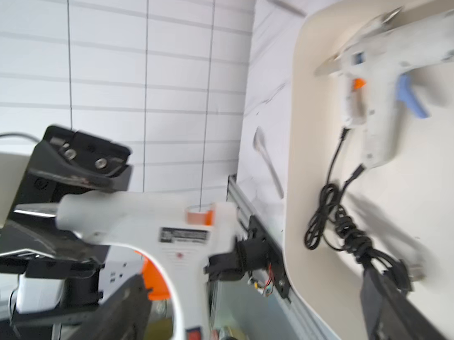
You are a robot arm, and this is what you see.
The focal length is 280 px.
The distance from the fingertips to the pale glue gun at pixel (x=377, y=59) is 272 millimeters.
